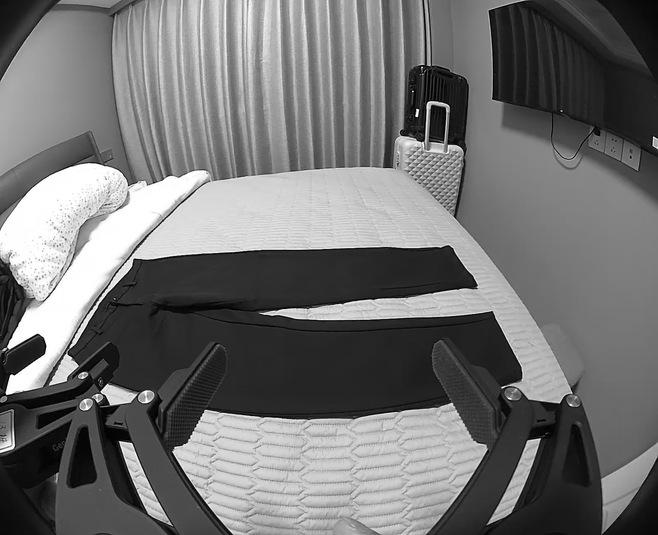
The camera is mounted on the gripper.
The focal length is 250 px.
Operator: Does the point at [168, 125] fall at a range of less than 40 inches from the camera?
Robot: No
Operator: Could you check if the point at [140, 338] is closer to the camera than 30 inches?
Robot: Yes
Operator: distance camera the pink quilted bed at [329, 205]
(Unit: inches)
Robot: 35.1 inches
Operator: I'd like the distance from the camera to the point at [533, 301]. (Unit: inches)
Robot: 34.7 inches
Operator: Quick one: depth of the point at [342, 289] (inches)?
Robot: 20.5 inches
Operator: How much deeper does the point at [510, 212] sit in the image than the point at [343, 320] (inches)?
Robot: 21.2 inches
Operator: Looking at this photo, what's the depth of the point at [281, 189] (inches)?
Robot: 41.7 inches
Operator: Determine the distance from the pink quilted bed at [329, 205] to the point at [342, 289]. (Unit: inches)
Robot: 18.0 inches
